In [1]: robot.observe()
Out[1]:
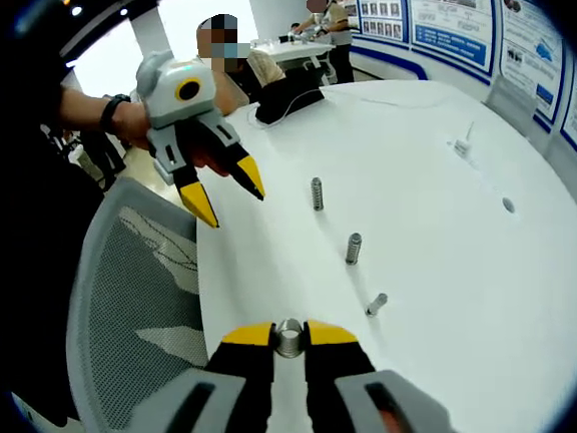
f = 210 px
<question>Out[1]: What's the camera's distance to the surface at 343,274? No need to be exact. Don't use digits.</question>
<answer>Two hundred fifty-eight millimetres</answer>
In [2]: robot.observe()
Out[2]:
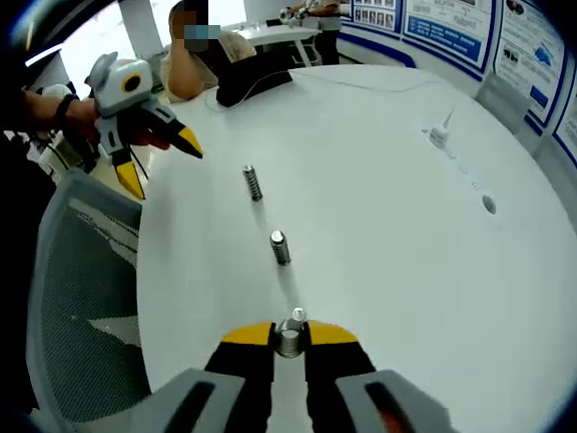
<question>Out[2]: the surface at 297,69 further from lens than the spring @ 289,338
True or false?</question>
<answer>True</answer>
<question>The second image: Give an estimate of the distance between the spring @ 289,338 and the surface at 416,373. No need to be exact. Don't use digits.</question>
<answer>One hundred eighty-four millimetres</answer>
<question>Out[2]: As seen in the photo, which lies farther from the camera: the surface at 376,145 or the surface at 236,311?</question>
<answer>The surface at 376,145</answer>
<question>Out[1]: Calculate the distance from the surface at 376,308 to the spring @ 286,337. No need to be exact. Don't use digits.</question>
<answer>One hundred thirty-one millimetres</answer>
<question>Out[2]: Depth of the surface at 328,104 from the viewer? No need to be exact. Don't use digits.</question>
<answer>Four hundred forty millimetres</answer>
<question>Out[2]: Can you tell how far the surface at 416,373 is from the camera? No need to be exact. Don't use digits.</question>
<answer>One hundred fifty millimetres</answer>
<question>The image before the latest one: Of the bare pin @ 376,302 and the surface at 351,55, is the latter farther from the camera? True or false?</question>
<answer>True</answer>
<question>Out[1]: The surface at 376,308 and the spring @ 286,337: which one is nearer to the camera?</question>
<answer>The spring @ 286,337</answer>
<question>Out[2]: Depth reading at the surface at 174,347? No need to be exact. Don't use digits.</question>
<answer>One hundred eighty-eight millimetres</answer>
